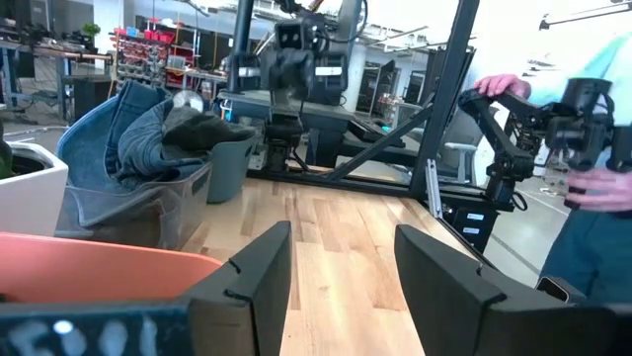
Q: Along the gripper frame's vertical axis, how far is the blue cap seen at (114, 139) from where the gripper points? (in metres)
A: Go 0.030 m down.
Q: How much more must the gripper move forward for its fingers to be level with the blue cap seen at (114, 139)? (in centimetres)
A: Approximately 28.5 cm.
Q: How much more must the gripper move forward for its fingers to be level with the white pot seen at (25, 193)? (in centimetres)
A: Approximately 16.7 cm.
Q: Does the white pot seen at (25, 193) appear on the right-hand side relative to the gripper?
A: No
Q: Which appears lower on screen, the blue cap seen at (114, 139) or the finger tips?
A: The finger tips are lower in the image.
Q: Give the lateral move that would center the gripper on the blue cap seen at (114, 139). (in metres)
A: 0.262 m left or so.
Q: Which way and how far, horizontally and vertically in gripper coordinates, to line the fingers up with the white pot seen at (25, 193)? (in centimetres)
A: Go 27.6 cm left and 5.3 cm down.
